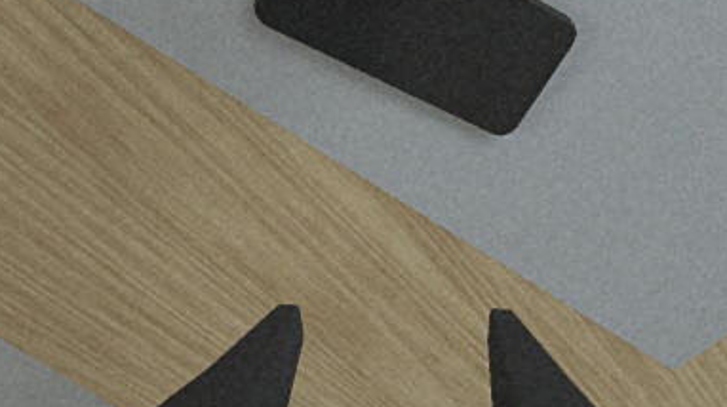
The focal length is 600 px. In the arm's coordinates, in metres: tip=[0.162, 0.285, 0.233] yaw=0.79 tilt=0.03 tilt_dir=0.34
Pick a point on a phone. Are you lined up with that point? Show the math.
Phone: pixel (408, 10)
Where the gripper would land: (412, 35)
Error right in the picture: about -0.003 m
Error up in the picture: about 0.013 m
Picture right, in the arm's axes = (cos(yaw), sin(yaw)) = (cos(0.79), sin(0.79)) = (0.704, 0.710)
Picture up, in the arm's axes = (-sin(yaw), cos(yaw)) = (-0.710, 0.704)
Move = error right * picture right + error up * picture up = -0.003 * (0.704, 0.710) + 0.013 * (-0.710, 0.704) = (-0.011, 0.007) m
Target = tip + move = (0.162, 0.285) + (-0.011, 0.007) = (0.151, 0.292) m
Length of the move = sqrt((-0.011)^2 + 0.007^2) = 0.013 m
Lined up (within 0.02 m)? 0.013 < 0.02, so yes
